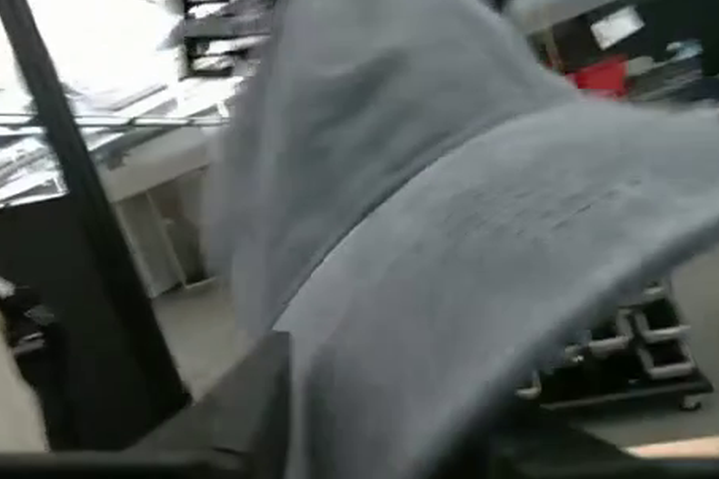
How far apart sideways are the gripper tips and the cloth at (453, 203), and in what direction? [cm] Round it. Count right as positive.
+2
